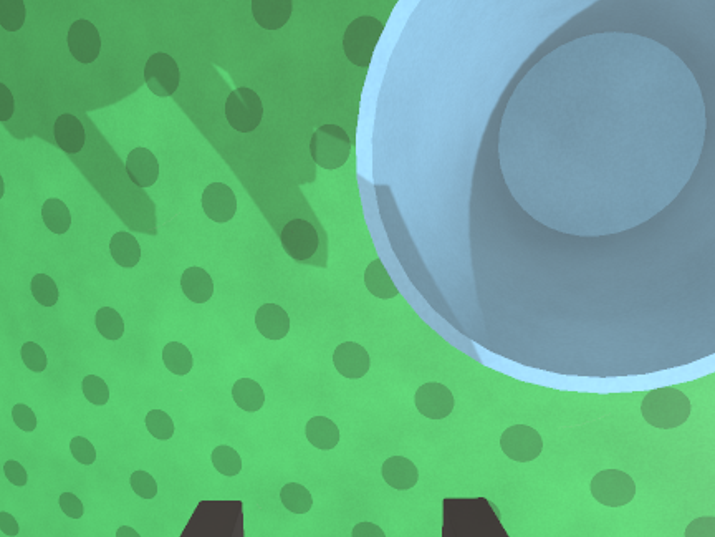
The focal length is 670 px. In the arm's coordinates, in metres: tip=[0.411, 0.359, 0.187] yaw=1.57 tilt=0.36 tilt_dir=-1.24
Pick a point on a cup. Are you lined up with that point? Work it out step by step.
Cup: pixel (618, 163)
Where the gripper would land: (435, 373)
Offset right in the image ≈ 0.048 m
Offset up in the image ≈ 0.067 m
Image right, in the arm's axes = (cos(yaw), sin(yaw)) = (cos(1.57), sin(1.57)) = (0.001, 1.000)
Image up, in the arm's axes = (-sin(yaw), cos(yaw)) = (-1.000, 0.001)
Move = offset right × image right + offset up × image up = 0.048 × (0.001, 1.000) + 0.067 × (-1.000, 0.001) = (-0.067, 0.048) m
New position = tip + move = (0.411, 0.359) + (-0.067, 0.048) = (0.344, 0.407) m
Distance to move = √((-0.067)² + 0.048²) = 0.082 m
Lined up (within 0.02 m)? 0.082 ≥ 0.02, so no
